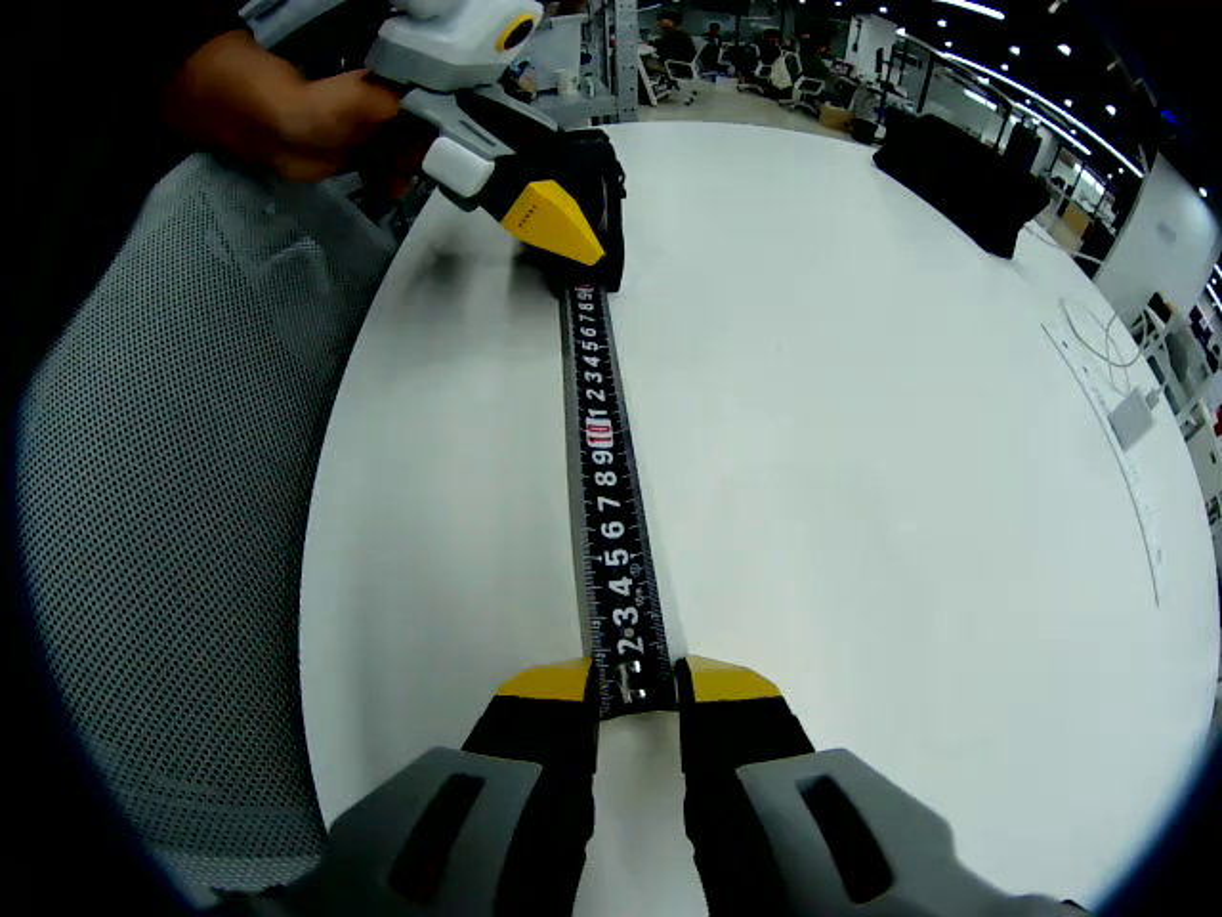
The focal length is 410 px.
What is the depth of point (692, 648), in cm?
12.9
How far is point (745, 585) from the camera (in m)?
0.138
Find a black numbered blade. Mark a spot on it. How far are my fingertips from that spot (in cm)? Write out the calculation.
Where the fingertips would meet: pixel (637, 652), depth ≈ 12.5 cm
Black numbered blade: pixel (617, 583), depth ≈ 12.3 cm
Ahead = object depth − fingertip depth = 12.3 − 12.5 = -0.2 cm
Right of the fingertips ≈ -0.6 cm
Down from the fingertips ≈ -2.6 cm
Total distance = √(ahead² + right² + down²) = √((-0.2)² + (-0.6)² + (-2.6)²) = 2.7 cm
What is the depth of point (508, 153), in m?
0.142
